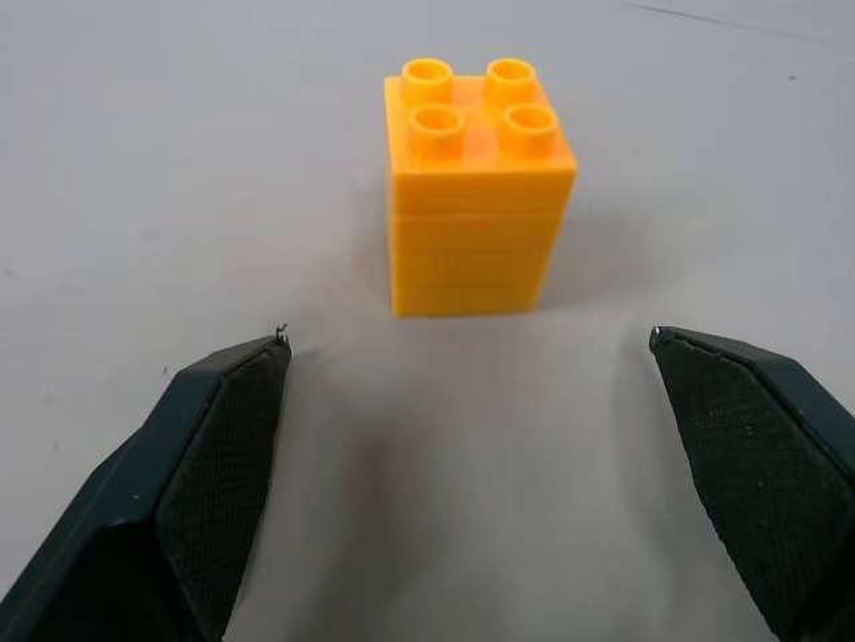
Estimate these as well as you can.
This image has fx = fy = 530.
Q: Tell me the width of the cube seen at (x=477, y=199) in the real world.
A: 3.0 centimeters
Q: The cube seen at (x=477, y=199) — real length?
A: 4.6 centimeters
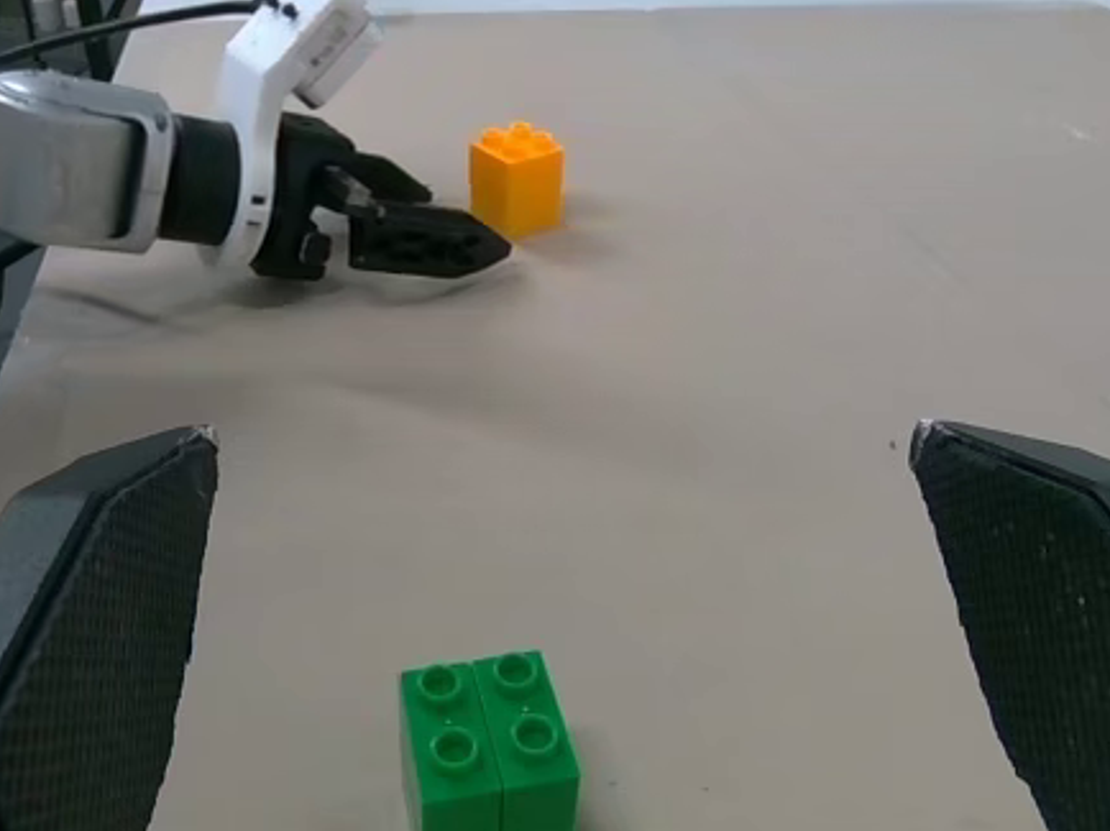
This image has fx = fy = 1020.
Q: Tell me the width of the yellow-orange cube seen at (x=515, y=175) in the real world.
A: 4.2 centimeters
